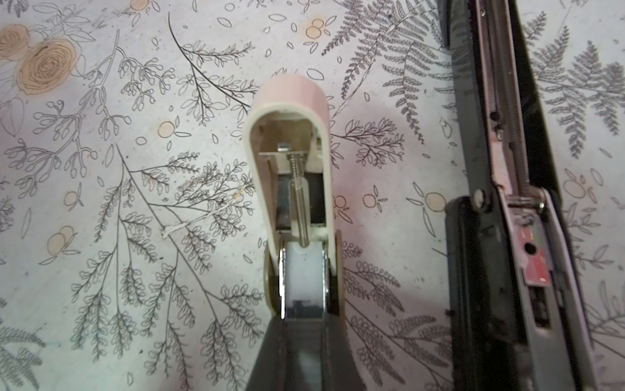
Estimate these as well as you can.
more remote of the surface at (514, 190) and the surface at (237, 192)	The surface at (237, 192)
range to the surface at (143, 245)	5.5 in
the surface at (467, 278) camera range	4.6 in
